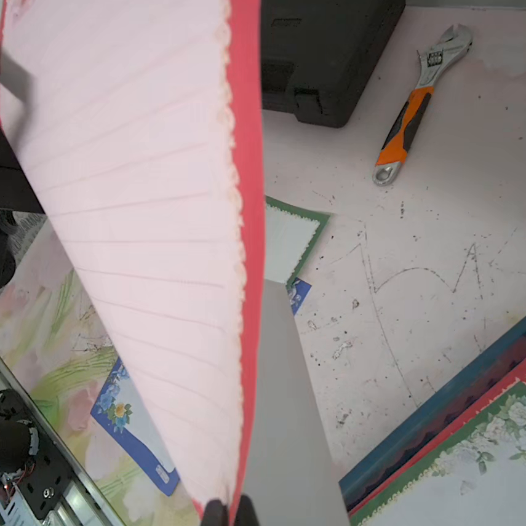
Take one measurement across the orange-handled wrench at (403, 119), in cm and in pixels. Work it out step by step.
Real size ≈ 19.3 cm
Endpoints: (373, 174), (458, 24)
Apparent size = √((458 − 373)² + (174 − 24)²) = 172 px
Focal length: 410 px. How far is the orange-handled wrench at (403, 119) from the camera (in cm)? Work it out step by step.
Depth = focal length × real size / apparent size = 410 × 19.3 / 172 = 46.0 cm
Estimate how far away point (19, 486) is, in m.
0.567
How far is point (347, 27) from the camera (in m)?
0.486
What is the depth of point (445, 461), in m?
0.345
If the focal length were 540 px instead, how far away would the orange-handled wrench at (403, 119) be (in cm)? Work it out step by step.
Depth = focal length × real size / apparent size = 540 × 19.3 / 172 = 60.6 cm
